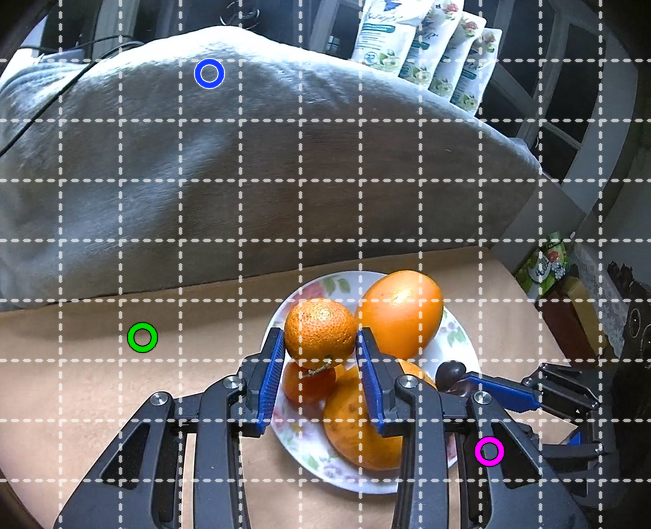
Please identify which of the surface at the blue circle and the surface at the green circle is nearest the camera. surface at the blue circle
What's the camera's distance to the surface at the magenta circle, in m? 0.042
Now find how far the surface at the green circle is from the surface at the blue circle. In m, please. 0.188
